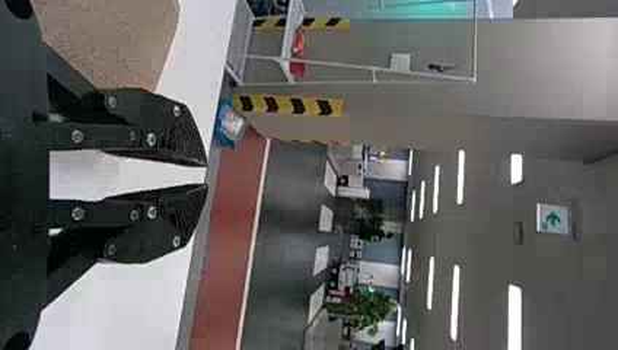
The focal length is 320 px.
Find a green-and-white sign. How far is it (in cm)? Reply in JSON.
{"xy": [553, 215], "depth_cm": 256.5}
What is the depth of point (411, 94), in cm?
203.4
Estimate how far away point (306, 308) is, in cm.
590.0
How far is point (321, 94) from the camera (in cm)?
215.1
